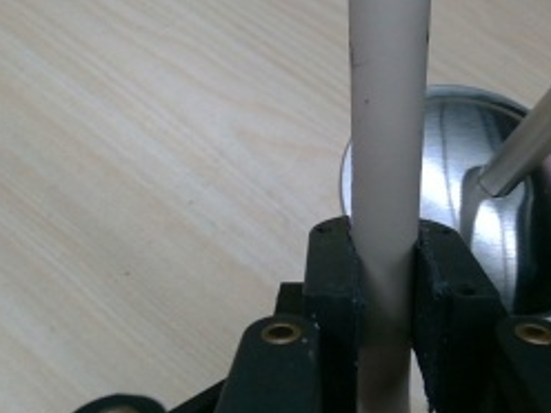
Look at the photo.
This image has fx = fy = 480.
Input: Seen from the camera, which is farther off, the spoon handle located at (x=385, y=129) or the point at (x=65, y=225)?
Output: point at (x=65, y=225)
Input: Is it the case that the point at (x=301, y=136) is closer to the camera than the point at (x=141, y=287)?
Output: no
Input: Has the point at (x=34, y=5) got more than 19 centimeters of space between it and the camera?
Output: yes
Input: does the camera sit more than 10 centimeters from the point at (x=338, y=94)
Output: yes
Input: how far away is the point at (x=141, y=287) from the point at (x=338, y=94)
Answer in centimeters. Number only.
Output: 14.7
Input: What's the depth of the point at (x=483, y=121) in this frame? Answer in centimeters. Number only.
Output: 25.8
